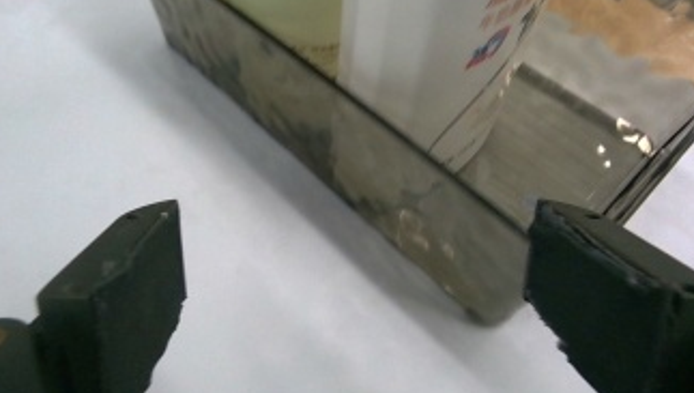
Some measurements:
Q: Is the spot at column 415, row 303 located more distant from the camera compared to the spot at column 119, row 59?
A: no
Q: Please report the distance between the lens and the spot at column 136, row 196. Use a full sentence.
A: The camera sees the spot at column 136, row 196 at a depth of 23.3cm.
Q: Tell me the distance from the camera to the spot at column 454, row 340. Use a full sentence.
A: In this image, the depth of the spot at column 454, row 340 is roughly 20.3cm.
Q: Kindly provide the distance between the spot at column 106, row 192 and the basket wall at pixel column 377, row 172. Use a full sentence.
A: The Euclidean distance from the spot at column 106, row 192 to the basket wall at pixel column 377, row 172 measures 14.3cm.
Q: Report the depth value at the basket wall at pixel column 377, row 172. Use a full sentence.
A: The distance from the camera to the basket wall at pixel column 377, row 172 is 19.1cm.
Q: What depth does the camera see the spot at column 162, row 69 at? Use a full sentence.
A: The depth at the spot at column 162, row 69 is 28.0cm.
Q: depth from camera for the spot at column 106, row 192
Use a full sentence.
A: The range from the camera to the spot at column 106, row 192 is 23.4cm.
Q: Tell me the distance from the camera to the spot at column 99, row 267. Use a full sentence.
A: From where the picture was taken, the spot at column 99, row 267 is about 6.7cm away.
